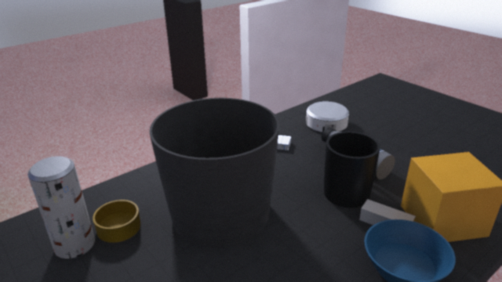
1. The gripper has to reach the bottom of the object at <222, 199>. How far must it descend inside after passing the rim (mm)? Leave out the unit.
150
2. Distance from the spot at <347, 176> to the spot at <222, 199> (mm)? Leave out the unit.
199
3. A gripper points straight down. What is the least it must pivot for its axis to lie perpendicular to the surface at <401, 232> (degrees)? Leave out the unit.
62
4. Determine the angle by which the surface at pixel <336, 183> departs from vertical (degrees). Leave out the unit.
2
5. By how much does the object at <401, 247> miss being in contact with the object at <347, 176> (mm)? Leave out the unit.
68
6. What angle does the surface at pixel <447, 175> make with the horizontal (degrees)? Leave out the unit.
0
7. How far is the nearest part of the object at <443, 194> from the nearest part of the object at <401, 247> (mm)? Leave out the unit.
6
